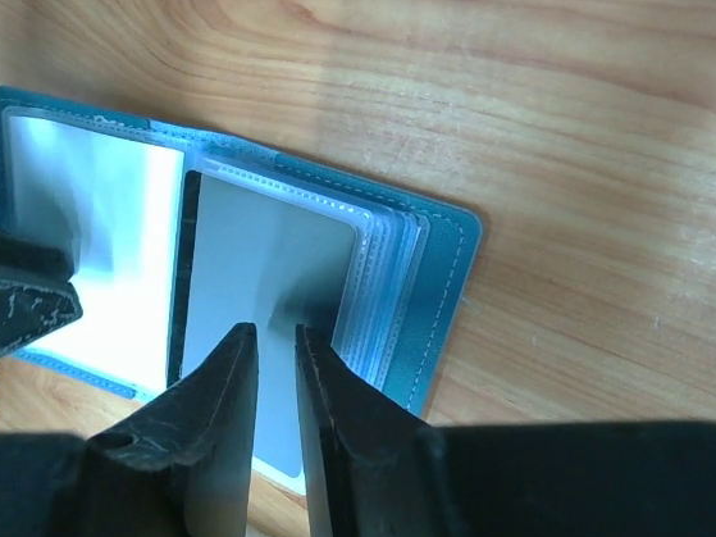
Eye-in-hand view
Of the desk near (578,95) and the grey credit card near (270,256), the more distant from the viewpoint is the grey credit card.
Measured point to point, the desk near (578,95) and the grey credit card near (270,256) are 8.2 cm apart.
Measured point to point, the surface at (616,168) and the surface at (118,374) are 16.8 cm apart.
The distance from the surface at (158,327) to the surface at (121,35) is 9.5 cm.
